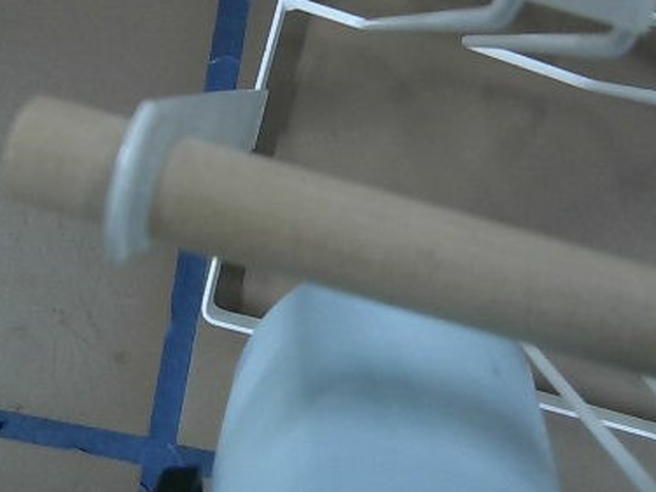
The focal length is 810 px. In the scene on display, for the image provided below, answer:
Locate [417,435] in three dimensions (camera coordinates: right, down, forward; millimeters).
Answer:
(13, 28, 123)

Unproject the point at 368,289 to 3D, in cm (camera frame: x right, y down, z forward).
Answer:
(0.5, 0.5, 9.7)

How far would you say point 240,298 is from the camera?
0.275 meters

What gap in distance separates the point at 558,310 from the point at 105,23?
0.208 m

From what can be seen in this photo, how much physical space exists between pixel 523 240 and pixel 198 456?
8.42 inches

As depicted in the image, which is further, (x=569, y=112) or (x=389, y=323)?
(x=569, y=112)

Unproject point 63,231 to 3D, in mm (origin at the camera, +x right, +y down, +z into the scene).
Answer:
(-88, -5, 273)

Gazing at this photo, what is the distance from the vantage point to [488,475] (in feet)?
0.393

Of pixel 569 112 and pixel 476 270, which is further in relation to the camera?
pixel 569 112

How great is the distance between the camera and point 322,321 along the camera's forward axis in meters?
0.157

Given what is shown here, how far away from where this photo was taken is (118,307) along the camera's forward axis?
27.7 cm

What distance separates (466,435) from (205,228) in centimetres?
5.6

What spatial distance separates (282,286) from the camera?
0.897 ft

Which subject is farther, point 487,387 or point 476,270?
point 487,387

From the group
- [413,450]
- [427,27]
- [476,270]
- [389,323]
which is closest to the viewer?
[476,270]

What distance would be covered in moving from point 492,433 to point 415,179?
0.148 meters

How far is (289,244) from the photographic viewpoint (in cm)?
9.5

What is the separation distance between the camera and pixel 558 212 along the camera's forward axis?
26.9 centimetres

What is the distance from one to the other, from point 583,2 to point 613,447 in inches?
8.29

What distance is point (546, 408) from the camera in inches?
11.02

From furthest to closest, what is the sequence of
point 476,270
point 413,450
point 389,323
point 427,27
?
point 427,27, point 389,323, point 413,450, point 476,270

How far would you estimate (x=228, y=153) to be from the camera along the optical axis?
97 millimetres

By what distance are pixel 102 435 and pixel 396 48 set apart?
16.5cm
